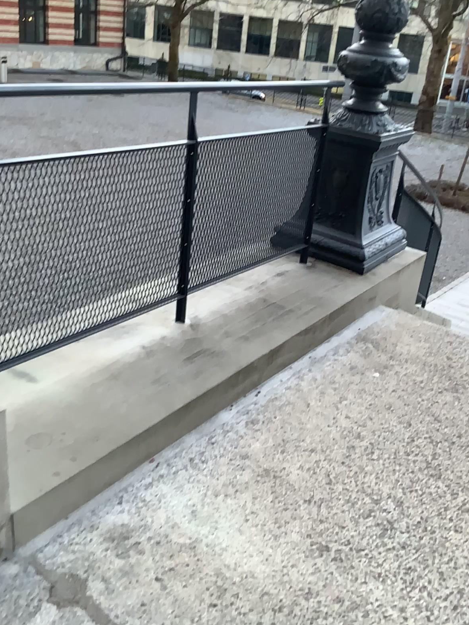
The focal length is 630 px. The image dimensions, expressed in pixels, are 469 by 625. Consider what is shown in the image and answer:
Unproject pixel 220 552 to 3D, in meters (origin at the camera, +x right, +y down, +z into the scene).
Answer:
(-0.04, 0.69, 1.86)

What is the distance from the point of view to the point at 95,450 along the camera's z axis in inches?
79.7

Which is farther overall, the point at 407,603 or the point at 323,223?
the point at 323,223

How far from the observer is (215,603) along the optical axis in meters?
1.70

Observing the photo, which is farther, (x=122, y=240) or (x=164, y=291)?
(x=164, y=291)

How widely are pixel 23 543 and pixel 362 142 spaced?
2.68m

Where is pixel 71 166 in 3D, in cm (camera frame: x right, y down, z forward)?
(-54, -48, 208)

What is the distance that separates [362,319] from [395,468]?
126 cm

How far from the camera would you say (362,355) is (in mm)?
3071

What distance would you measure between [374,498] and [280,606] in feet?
1.86

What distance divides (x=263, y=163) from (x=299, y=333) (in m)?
0.83

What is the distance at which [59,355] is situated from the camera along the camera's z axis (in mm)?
2431

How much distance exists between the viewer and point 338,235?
11.7ft

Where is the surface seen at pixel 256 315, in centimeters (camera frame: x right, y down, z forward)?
(11, 2, 298)

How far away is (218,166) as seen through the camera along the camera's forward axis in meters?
2.72

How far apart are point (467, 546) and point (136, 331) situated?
1.48 meters

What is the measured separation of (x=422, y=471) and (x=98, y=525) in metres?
1.14

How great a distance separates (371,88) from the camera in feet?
11.2

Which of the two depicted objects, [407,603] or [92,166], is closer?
[407,603]

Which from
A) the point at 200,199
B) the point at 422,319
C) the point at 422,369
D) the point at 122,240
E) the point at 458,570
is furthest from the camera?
the point at 422,319

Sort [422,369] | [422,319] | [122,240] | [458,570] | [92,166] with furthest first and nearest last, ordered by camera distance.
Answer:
1. [422,319]
2. [422,369]
3. [122,240]
4. [92,166]
5. [458,570]

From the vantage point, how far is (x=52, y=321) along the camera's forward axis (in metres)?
2.24

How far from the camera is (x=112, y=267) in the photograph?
7.87 ft
